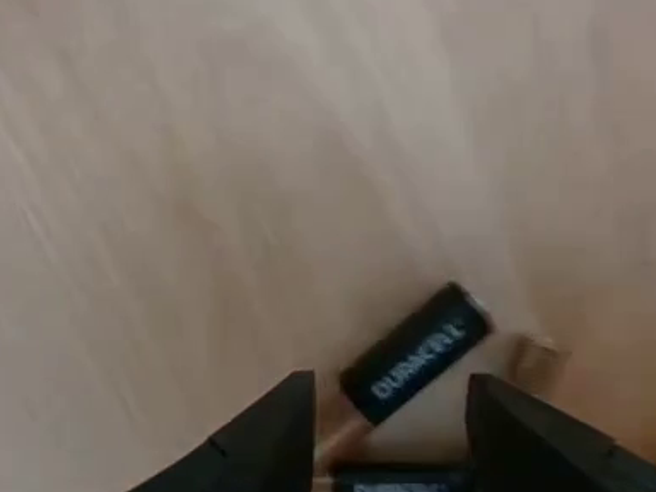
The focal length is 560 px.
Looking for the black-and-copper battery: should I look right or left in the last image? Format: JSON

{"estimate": "right"}

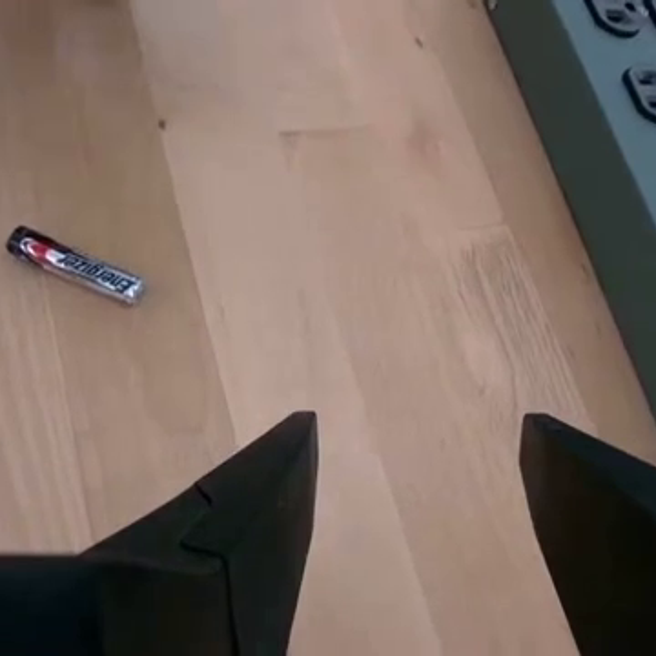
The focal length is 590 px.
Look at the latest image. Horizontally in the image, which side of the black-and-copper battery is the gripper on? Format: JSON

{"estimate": "right"}

